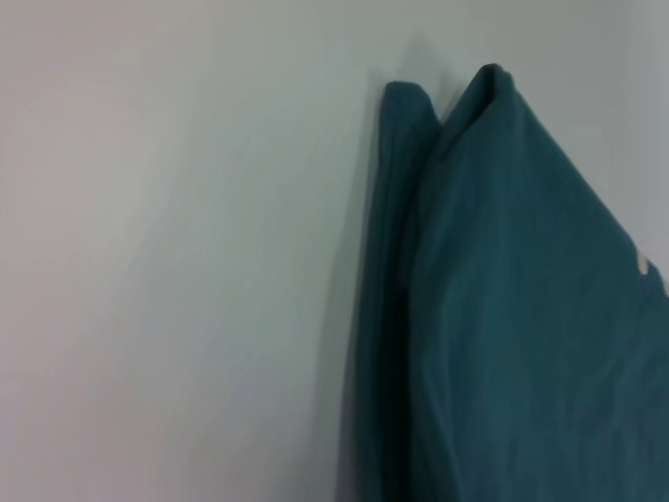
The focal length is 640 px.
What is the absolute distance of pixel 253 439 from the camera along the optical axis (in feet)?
0.634

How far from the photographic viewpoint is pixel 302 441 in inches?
8.11

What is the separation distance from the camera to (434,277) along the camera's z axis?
265 mm

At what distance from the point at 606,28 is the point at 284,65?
1.496ft

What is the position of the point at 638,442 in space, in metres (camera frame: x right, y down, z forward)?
(0.171, 0.103, 0.354)

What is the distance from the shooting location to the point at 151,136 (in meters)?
0.196

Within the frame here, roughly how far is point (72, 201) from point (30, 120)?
0.024 m

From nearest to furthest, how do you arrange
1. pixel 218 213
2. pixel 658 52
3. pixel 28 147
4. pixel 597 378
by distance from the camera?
1. pixel 28 147
2. pixel 218 213
3. pixel 597 378
4. pixel 658 52

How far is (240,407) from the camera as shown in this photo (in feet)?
0.635

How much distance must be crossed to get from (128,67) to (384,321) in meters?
0.129

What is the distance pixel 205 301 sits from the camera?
19.3cm

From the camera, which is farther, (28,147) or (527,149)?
(527,149)

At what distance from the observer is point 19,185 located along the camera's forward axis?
16.6 centimetres

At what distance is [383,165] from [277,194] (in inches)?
2.69

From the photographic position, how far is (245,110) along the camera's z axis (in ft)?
0.742

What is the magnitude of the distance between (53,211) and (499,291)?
20.1 cm

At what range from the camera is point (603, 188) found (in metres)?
0.447

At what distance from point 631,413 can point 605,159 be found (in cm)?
19.5

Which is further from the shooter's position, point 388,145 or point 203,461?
point 388,145

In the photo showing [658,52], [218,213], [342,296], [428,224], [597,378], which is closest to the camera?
[218,213]

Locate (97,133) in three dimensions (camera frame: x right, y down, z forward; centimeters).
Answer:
(-6.6, -3.5, 18.3)

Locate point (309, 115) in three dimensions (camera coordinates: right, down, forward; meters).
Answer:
(-0.007, -0.055, 0.251)

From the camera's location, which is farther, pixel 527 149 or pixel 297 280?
pixel 527 149
